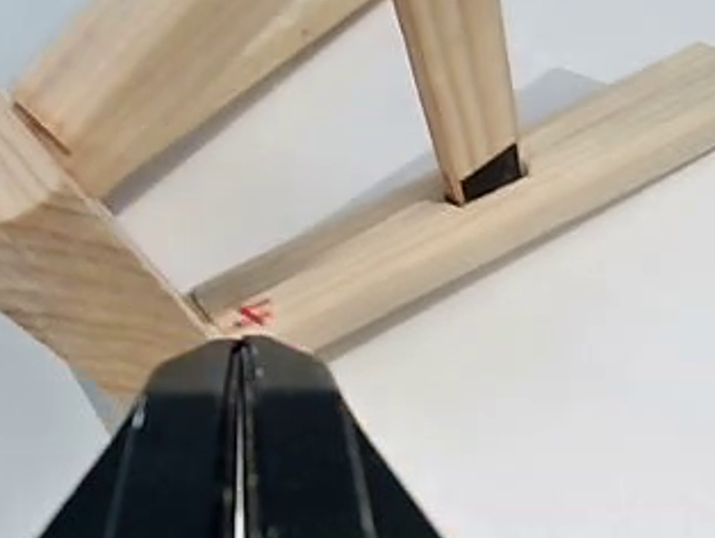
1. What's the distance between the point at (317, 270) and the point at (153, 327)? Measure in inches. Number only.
3.3
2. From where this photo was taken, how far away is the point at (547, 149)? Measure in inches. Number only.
10.1
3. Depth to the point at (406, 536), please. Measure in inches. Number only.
2.6
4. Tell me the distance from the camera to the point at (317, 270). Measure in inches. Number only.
9.1
